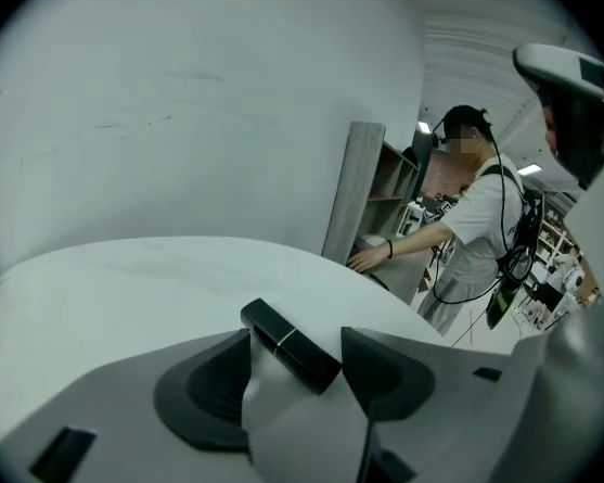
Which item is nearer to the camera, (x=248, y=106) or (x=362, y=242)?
(x=248, y=106)

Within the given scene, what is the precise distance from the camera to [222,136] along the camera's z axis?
285mm

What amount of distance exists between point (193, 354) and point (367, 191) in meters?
0.618

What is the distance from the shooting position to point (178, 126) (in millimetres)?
218

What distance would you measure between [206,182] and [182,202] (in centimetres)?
6.4

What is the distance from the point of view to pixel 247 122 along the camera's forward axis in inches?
12.02

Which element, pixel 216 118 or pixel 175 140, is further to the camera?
pixel 216 118

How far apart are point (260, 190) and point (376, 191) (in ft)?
2.106

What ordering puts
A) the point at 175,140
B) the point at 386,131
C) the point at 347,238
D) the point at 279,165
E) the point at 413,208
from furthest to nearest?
the point at 413,208, the point at 386,131, the point at 347,238, the point at 279,165, the point at 175,140

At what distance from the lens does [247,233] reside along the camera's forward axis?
0.440 metres

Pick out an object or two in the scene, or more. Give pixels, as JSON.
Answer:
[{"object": "makeup", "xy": [291, 346]}]

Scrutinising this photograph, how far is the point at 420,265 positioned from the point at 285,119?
3.306 ft

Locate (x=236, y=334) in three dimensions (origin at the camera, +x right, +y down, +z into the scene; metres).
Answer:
(-0.035, 0.050, 0.076)

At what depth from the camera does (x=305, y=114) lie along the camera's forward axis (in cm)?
39.0

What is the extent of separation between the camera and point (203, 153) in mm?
275

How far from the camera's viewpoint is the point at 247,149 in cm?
33.6

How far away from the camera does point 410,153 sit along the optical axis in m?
0.939

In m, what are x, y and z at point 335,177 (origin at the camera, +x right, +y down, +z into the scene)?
(0.129, -0.245, 0.602)
